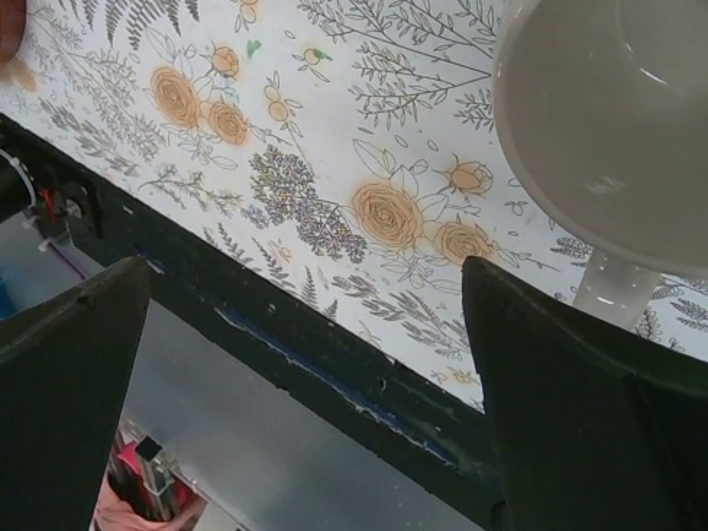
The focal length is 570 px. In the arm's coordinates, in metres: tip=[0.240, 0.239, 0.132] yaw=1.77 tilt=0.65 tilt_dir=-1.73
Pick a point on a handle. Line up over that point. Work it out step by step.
Handle: pixel (616, 288)
Spot straight below the gripper: (479, 92)
Gap right in the image: about 0.069 m
Gap up in the image: about -0.003 m
Image right, in the arm's axes = (cos(yaw), sin(yaw)) = (cos(1.77), sin(1.77)) = (-0.198, 0.980)
Image up, in the arm's axes = (-sin(yaw), cos(yaw)) = (-0.980, -0.198)
Move = gap right * image right + gap up * image up = 0.069 * (-0.198, 0.980) + (-0.003) * (-0.980, -0.198) = (-0.011, 0.068) m
New position = tip + move = (0.240, 0.239) + (-0.011, 0.068) = (0.229, 0.307) m
Distance to move = sqrt((-0.011)^2 + 0.068^2) = 0.069 m
Lined up already (within 0.02 m)? 0.069 >= 0.02, so no
